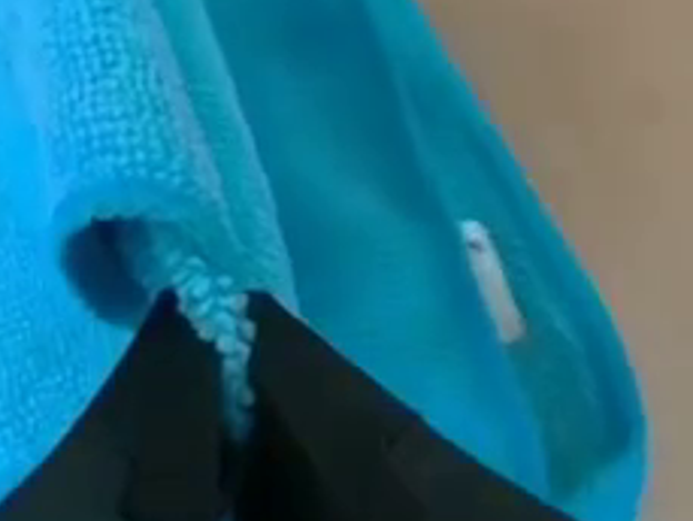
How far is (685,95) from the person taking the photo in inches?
7.19

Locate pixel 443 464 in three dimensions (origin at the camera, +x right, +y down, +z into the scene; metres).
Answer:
(0.006, 0.014, 0.071)

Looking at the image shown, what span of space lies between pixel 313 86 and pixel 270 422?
0.398ft

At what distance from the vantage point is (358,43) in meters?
0.195

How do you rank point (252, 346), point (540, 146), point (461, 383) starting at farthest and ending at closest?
1. point (540, 146)
2. point (461, 383)
3. point (252, 346)

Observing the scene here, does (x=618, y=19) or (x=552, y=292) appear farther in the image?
(x=618, y=19)

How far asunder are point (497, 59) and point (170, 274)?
110 millimetres

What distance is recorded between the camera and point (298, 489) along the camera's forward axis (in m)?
0.075

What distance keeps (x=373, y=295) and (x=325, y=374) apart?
0.274 ft

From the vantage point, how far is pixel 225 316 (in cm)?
9.6

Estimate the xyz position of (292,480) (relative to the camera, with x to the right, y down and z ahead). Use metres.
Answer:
(-0.004, 0.017, 0.077)

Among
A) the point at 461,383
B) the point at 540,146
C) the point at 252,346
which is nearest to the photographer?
the point at 252,346

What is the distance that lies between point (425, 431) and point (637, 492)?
83 mm

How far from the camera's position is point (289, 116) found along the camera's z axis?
190 mm

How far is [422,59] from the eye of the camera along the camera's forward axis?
0.193m

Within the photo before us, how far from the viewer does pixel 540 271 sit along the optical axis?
0.550ft

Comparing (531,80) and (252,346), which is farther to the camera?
(531,80)

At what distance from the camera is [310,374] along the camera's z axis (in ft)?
0.277

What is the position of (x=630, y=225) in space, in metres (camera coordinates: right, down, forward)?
(0.045, -0.006, 0.172)

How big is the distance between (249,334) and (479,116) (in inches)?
3.95

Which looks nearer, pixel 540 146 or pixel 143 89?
pixel 143 89

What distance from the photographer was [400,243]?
0.172 m

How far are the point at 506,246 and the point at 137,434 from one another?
0.109 metres
